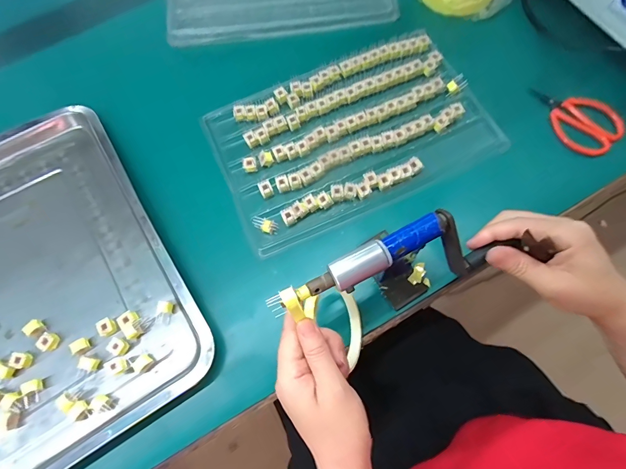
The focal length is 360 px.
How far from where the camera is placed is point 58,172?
0.456m

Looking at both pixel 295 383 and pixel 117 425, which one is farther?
pixel 117 425

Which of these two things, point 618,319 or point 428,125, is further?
point 428,125

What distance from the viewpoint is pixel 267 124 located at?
448mm

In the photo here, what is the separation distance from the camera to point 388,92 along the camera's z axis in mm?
467

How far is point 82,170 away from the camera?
0.455 meters

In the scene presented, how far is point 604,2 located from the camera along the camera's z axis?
422mm

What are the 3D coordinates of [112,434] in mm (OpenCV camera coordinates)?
(-184, 183, 332)

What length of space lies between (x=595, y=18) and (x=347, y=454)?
21.79 inches

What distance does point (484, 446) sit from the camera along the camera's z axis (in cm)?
27.3

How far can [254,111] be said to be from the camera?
0.457 meters

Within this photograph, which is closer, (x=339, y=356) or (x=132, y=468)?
(x=339, y=356)

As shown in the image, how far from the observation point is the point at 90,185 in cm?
44.7

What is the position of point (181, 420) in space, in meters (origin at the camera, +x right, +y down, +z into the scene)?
(-0.131, 0.186, 0.364)

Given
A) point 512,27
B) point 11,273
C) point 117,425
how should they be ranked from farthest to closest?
1. point 512,27
2. point 11,273
3. point 117,425

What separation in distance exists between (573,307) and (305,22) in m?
0.485

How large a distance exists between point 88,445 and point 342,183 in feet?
1.159

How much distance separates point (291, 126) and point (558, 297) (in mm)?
330

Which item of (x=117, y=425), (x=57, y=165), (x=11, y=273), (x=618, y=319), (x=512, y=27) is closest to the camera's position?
(x=618, y=319)

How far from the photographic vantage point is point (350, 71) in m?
0.474

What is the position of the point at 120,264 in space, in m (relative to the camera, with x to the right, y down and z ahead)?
(-0.217, 0.033, 0.410)

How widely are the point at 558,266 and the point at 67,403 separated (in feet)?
1.498

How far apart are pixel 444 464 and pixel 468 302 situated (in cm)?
58.5
